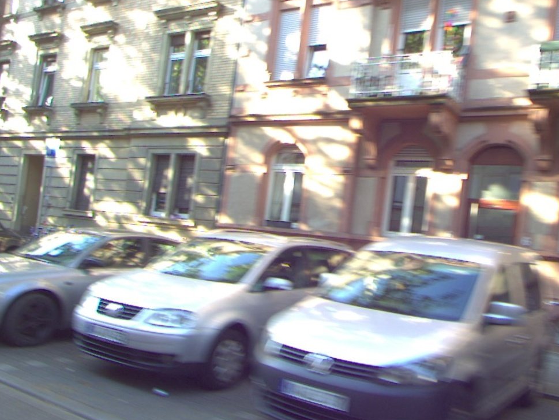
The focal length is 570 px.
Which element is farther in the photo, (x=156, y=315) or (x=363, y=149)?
(x=363, y=149)

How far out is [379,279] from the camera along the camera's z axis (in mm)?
6351

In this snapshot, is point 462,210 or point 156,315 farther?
point 462,210

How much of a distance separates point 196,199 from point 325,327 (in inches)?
474

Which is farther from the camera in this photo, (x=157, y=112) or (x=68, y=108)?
(x=68, y=108)

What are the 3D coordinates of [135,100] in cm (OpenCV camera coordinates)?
(-435, -319, 1827)

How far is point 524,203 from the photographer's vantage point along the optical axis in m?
10.9

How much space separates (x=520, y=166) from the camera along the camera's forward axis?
11229 millimetres

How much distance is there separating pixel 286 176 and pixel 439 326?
10.7m

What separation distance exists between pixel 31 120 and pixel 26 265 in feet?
52.4

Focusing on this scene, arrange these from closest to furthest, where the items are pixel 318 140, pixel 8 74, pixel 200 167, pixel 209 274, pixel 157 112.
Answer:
pixel 209 274 < pixel 318 140 < pixel 200 167 < pixel 157 112 < pixel 8 74

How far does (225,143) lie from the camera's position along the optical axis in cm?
1581

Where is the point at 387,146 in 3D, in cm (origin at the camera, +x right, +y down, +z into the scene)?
(249, -139, 1293)

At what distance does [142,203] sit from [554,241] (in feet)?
38.1

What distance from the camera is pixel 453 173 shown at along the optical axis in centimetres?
1190

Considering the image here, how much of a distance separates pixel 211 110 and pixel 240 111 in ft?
3.70

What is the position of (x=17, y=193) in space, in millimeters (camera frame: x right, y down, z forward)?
(-9345, -523, 21629)

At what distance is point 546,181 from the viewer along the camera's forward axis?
10723mm

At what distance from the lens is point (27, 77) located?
22.2 meters

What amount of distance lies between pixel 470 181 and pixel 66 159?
13.9 m

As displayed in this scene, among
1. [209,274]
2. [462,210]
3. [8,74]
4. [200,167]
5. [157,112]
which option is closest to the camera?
[209,274]

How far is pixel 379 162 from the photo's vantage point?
1300 cm

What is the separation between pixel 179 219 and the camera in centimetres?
1661
